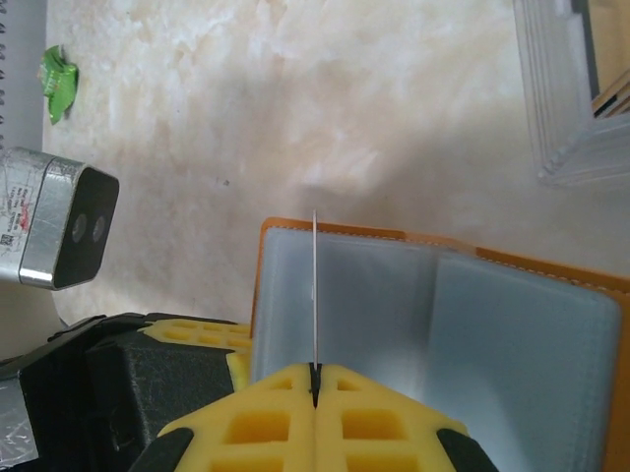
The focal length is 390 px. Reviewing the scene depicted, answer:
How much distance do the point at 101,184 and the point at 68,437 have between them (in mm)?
81

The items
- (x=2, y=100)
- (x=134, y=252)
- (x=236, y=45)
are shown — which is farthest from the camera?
(x=2, y=100)

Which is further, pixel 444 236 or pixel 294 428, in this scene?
pixel 444 236

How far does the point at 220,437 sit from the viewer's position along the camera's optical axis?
0.206 feet

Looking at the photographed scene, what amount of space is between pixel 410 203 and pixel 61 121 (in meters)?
0.478

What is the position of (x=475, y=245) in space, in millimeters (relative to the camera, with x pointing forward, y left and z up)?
(131, -55, -2)

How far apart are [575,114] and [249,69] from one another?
0.537ft

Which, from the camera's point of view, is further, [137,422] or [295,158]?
[295,158]

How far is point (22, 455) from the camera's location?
100 mm

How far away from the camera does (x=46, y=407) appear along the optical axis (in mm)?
108

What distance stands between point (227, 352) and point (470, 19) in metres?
0.142

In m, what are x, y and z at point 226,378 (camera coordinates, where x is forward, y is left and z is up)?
(0.130, 0.030, -0.047)

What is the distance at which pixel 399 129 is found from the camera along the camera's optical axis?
152 millimetres

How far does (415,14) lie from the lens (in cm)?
14.6

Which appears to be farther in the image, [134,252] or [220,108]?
[134,252]

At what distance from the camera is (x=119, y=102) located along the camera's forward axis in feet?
1.113

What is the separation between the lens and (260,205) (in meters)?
0.209

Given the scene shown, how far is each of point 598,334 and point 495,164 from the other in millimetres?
60

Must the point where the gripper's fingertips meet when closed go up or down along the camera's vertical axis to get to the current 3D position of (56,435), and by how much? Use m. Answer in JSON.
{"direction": "down", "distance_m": 0.021}

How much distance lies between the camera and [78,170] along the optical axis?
11.8 centimetres

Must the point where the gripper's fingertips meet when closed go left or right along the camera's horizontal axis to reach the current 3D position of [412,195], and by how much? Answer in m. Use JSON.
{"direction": "right", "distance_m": 0.037}

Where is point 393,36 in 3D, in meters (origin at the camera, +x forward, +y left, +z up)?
(0.153, -0.031, 0.081)

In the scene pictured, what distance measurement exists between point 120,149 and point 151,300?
5.49 inches

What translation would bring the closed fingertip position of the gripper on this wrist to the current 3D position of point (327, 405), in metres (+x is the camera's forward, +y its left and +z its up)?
(-0.023, -0.002, 0.005)

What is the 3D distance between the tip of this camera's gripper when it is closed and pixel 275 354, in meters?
0.041

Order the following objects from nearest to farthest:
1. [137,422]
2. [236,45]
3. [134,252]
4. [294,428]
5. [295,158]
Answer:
[294,428] < [137,422] < [295,158] < [236,45] < [134,252]

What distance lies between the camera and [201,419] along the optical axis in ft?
0.220
